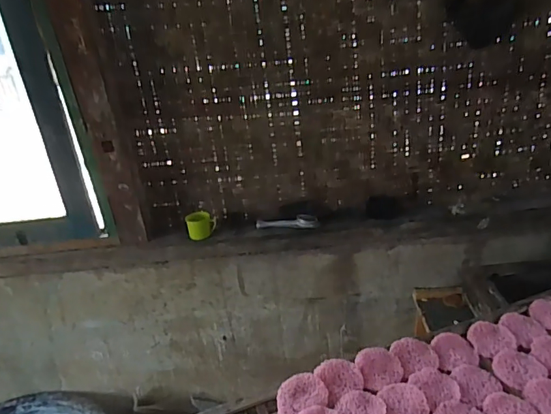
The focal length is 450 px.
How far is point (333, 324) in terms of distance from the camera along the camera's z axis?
1.515 m

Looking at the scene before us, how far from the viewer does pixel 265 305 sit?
1460 mm

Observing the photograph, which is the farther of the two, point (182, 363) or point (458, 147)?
point (182, 363)

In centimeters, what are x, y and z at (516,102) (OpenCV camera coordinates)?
(73.3, -31.5, 136.3)

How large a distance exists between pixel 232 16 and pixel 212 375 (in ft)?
3.852

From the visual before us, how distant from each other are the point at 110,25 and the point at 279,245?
30.92 inches

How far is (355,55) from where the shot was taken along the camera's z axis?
1304 mm

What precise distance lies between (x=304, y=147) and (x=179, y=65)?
17.20 inches

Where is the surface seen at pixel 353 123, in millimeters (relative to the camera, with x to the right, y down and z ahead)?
(239, -253, 1383)

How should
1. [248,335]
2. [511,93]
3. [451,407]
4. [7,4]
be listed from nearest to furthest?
[451,407], [7,4], [511,93], [248,335]

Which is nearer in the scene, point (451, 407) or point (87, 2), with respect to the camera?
point (451, 407)

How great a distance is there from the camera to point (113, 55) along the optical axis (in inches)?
51.07

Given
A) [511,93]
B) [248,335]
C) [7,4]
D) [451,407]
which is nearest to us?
[451,407]

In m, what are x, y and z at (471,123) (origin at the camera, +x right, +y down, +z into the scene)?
(0.603, -0.256, 1.385)

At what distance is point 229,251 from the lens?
143.2cm

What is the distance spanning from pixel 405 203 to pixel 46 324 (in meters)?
1.257

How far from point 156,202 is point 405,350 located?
959mm

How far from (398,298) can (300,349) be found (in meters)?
0.380

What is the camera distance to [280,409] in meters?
0.688

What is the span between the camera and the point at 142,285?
145.1 centimetres

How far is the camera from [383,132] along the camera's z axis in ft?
4.570

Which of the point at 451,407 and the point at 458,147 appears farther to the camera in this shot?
the point at 458,147

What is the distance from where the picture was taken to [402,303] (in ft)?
4.743
